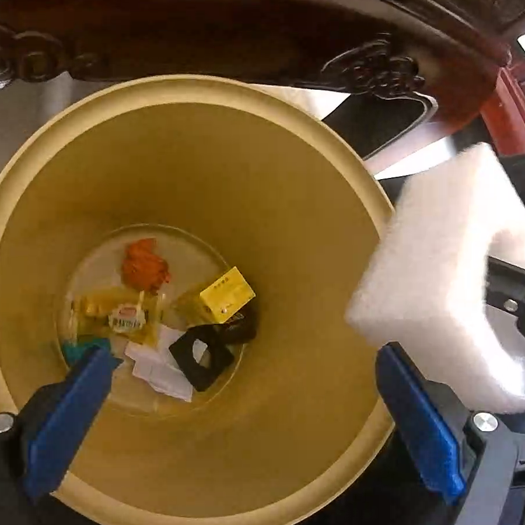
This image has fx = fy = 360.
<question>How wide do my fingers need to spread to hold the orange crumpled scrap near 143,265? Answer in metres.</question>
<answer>About 0.057 metres, judging by the image.</answer>
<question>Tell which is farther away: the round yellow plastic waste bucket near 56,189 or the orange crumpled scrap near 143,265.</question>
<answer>The orange crumpled scrap is the farther one.</answer>
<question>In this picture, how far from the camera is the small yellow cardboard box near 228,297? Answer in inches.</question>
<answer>That's 14.2 inches.</answer>
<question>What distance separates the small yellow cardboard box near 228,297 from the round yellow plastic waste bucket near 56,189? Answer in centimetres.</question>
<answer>Around 20.7 centimetres, point to point.</answer>
